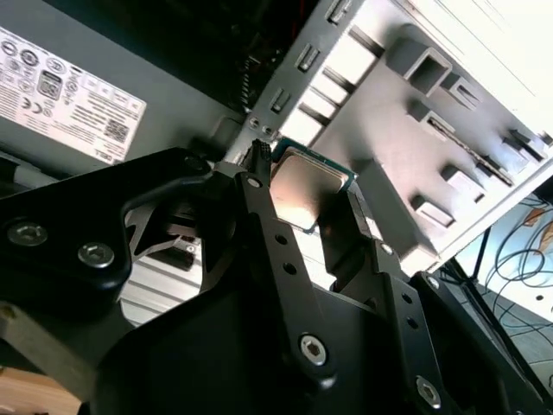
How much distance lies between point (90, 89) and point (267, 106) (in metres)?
0.086

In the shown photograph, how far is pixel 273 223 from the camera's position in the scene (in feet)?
0.316

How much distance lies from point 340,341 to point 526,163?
1.334 ft

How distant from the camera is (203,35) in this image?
0.920 ft

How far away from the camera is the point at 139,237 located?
9.7 cm

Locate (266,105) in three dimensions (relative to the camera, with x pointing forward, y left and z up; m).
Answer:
(0.158, 0.004, 0.046)

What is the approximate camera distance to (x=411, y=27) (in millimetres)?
296

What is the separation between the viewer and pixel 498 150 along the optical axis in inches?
14.41

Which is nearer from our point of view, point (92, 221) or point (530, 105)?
point (92, 221)

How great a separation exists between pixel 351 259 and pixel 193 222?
59mm

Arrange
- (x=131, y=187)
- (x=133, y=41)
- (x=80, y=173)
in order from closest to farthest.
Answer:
(x=131, y=187) → (x=133, y=41) → (x=80, y=173)

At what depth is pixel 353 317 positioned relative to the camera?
0.087 meters

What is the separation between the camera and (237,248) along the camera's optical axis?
96 millimetres

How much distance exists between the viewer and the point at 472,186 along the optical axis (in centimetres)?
37.8

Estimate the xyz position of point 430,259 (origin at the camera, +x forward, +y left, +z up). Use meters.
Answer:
(0.256, -0.117, -0.042)

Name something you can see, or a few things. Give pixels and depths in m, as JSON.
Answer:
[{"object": "cpu", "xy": [302, 193], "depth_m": 0.153}]

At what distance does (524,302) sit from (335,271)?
203.5 centimetres

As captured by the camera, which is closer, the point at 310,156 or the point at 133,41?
the point at 310,156
